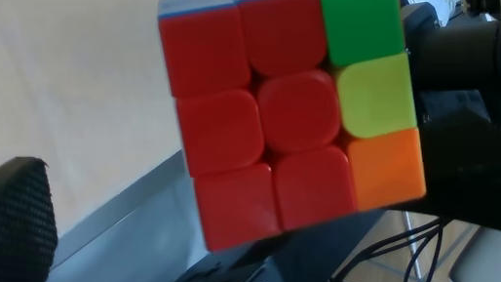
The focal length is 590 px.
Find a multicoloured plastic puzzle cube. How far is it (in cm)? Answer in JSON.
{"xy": [289, 79], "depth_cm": 13.6}
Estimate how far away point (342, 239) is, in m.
0.579
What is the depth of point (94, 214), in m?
0.397
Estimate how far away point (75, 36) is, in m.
0.390
